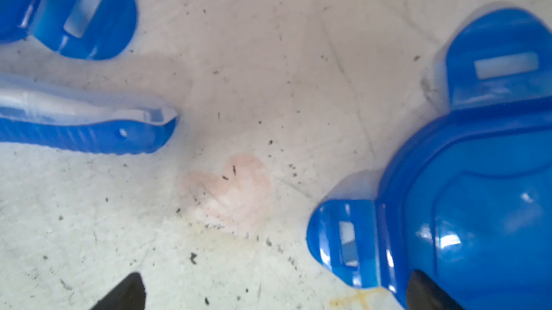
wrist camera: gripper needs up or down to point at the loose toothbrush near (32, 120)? up
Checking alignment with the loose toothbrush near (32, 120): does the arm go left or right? left
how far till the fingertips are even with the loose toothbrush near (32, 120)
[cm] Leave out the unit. 2.3
